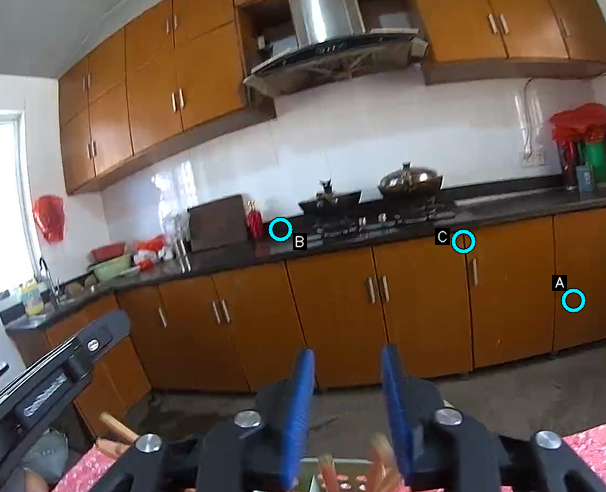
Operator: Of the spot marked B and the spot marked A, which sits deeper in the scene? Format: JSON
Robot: {"result": "spot marked B"}
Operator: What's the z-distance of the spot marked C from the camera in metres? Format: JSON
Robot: {"result_m": 1.20}
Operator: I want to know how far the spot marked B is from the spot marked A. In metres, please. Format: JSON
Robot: {"result_m": 1.61}
